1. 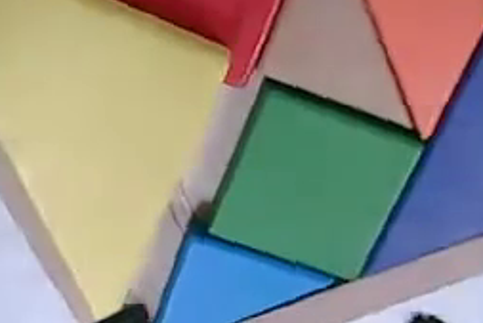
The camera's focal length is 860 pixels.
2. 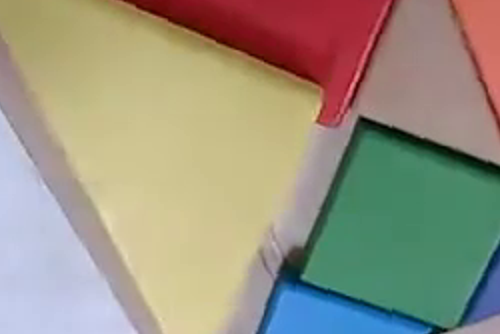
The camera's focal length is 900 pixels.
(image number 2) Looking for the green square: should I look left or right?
right
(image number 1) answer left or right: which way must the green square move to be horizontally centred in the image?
left
